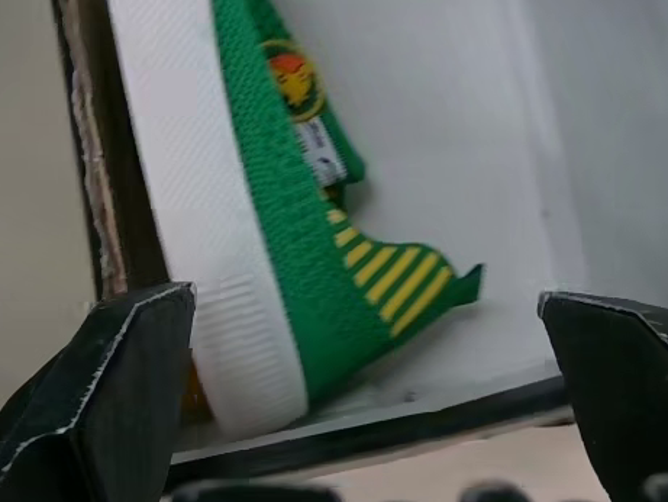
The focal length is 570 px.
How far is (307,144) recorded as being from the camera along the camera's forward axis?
0.466 ft

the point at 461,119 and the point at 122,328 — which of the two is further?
the point at 461,119

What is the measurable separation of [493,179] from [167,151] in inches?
3.82

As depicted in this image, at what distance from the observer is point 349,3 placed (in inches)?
6.78

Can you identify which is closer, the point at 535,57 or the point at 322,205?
the point at 322,205

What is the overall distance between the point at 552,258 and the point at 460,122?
0.048 metres

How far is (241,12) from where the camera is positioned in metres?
0.118

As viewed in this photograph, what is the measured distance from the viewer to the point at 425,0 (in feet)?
0.583

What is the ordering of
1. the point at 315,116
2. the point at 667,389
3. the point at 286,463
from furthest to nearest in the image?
the point at 315,116 → the point at 286,463 → the point at 667,389

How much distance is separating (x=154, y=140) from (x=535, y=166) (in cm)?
11.1

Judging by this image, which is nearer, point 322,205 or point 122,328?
point 122,328

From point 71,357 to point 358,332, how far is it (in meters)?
0.066

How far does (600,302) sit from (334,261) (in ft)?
0.172

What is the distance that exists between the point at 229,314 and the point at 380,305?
0.113 feet

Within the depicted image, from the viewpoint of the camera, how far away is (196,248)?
10.9cm

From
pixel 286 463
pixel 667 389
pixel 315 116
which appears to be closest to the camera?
pixel 667 389

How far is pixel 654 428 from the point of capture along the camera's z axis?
2.81 inches

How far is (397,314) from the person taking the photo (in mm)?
128

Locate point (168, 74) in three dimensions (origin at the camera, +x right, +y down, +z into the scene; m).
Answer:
(-0.032, -0.034, 0.111)

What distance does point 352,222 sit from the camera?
15.5cm

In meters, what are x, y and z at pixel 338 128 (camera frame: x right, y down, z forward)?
(0.001, -0.032, 0.150)

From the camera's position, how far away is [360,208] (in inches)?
6.19

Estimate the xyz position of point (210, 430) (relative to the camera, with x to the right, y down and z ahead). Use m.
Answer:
(-0.023, 0.033, 0.104)
